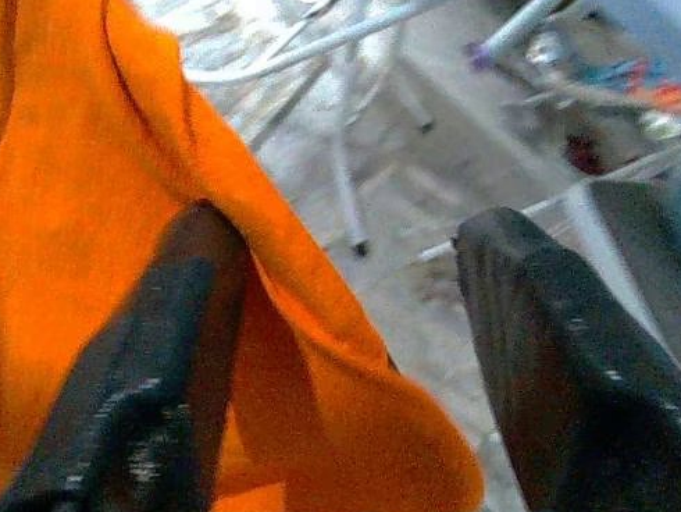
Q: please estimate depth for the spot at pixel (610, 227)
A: Roughly 96.5 centimeters.
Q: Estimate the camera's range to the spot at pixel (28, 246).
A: Close to 10.6 centimeters.
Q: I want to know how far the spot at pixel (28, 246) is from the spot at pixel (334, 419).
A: Estimated: 6.7 centimeters.
